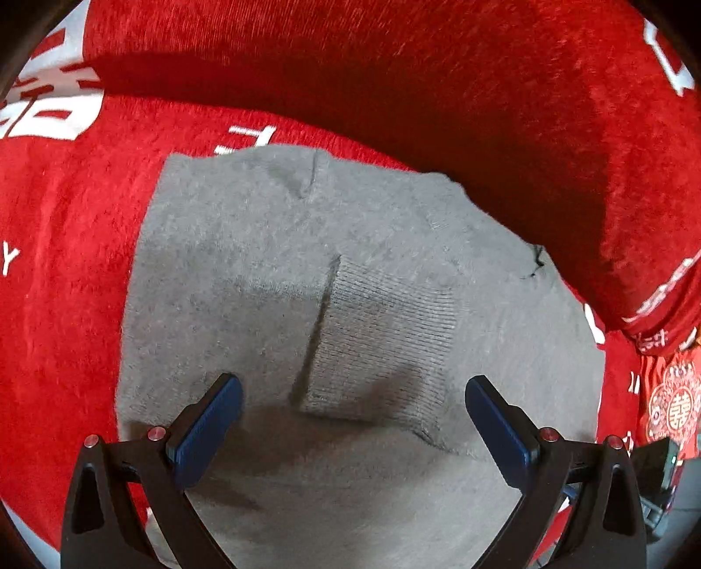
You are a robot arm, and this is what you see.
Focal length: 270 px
1. Is the camera more than 2.1 inches away from the grey knit sweater at (245, 280)? Yes or no?
Yes.
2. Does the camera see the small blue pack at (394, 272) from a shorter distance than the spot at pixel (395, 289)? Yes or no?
Not in this picture.
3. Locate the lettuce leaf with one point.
Not in the image.
